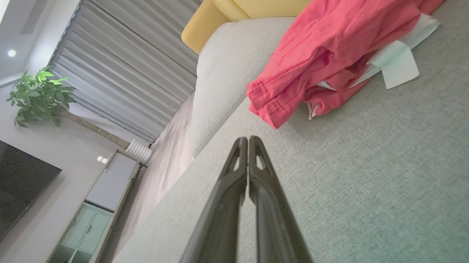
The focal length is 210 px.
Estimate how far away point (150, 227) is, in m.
0.428
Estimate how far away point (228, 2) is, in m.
1.517
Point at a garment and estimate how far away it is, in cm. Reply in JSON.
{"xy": [339, 41], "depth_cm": 15.9}
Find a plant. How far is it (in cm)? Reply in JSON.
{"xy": [41, 97], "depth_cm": 261.4}
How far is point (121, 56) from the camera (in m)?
3.311
